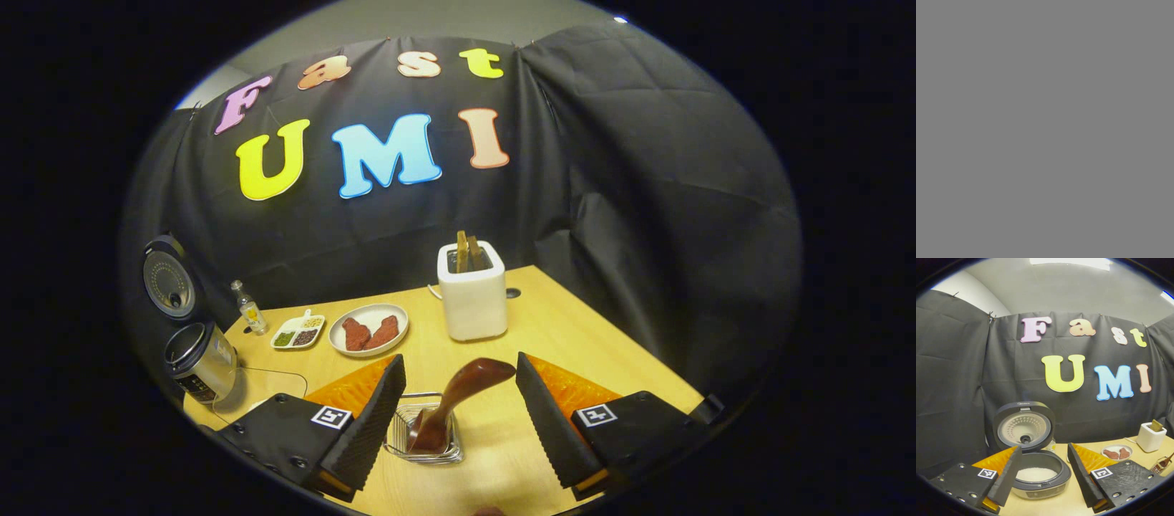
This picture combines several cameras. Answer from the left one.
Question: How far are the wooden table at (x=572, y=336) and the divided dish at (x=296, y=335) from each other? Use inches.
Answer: approximately 26 inches

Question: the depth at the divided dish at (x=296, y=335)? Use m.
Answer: approximately 0.47 meters

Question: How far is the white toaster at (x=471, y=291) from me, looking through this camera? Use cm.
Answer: approximately 39 centimeters

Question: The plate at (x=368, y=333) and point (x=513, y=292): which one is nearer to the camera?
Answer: the plate at (x=368, y=333)

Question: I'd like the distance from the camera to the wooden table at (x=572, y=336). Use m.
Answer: approximately 0.39 meters

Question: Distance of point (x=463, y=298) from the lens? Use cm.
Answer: approximately 40 centimeters

